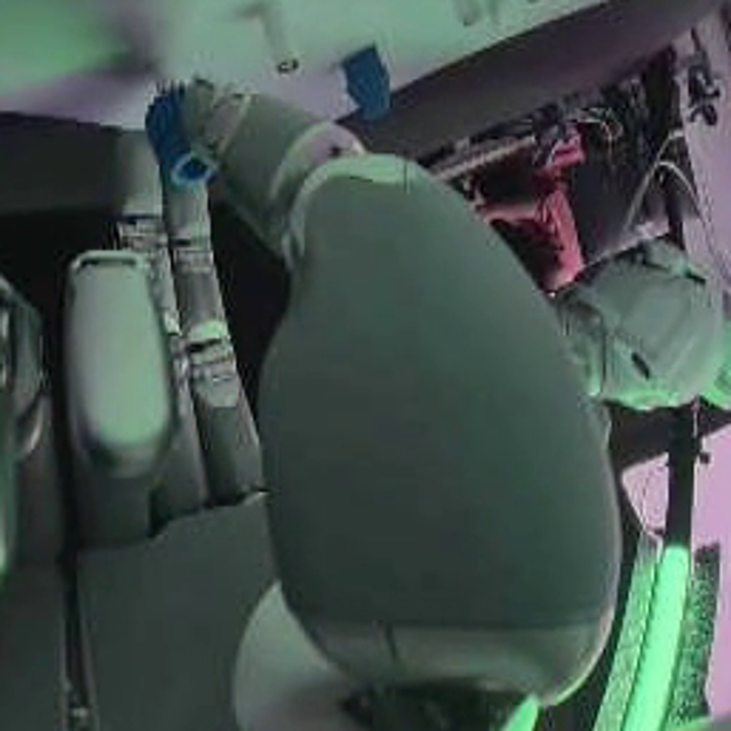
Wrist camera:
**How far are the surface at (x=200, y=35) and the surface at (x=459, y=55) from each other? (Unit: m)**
0.172

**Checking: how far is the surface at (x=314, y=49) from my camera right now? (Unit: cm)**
13.5

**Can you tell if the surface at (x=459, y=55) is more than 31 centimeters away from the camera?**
No

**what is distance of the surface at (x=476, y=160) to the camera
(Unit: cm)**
139.2

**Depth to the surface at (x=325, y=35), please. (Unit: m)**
0.128

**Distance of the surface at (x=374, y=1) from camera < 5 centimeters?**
No

